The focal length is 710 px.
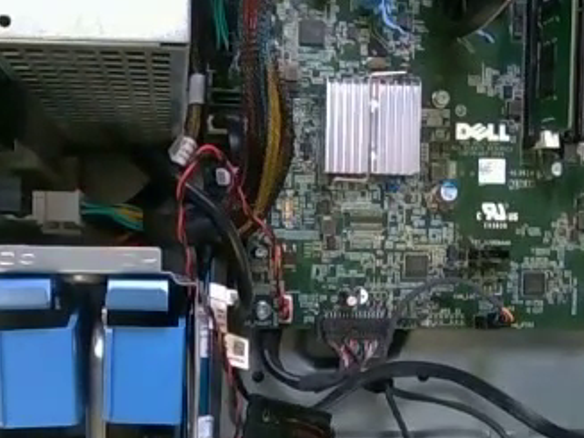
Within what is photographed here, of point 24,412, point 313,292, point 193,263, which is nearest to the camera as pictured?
point 24,412

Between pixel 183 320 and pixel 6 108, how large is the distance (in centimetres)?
8.6

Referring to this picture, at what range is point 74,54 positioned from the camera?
0.186 metres

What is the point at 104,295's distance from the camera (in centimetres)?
19.3

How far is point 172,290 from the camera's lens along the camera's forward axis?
0.188m

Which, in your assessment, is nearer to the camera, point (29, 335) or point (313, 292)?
point (29, 335)

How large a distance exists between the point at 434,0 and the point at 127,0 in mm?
206

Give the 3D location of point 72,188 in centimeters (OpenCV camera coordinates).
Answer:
(-9.3, -1.3, 29.5)

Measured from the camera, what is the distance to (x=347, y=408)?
13.22 inches

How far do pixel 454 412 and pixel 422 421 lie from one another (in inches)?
0.66

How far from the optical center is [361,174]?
13.17 inches

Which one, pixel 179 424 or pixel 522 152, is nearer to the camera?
pixel 179 424

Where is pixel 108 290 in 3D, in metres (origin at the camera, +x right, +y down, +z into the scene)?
(-0.048, 0.018, 0.180)

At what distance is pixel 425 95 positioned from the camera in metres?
0.346

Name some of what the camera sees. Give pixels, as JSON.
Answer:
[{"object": "black plastic wire connector", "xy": [288, 437]}]

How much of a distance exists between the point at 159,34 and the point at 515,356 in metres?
0.256

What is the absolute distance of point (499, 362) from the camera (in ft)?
1.173

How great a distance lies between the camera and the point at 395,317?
33.1cm
